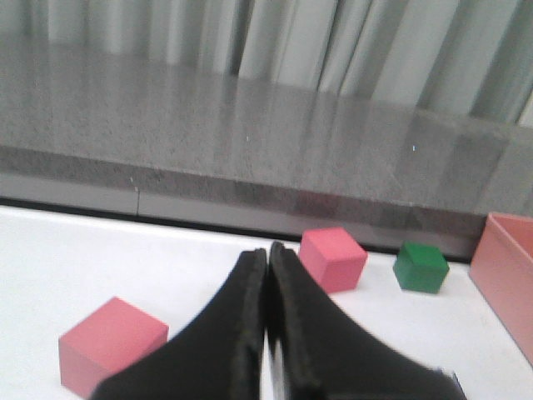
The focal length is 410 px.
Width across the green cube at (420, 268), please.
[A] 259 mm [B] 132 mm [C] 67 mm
[C]
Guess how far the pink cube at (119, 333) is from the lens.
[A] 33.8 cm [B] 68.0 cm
[A]
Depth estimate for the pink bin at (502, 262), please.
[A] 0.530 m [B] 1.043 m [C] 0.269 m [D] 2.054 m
[A]
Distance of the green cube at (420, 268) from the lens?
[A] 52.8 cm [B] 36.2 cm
[A]
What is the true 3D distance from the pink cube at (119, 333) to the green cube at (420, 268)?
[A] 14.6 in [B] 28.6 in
[A]
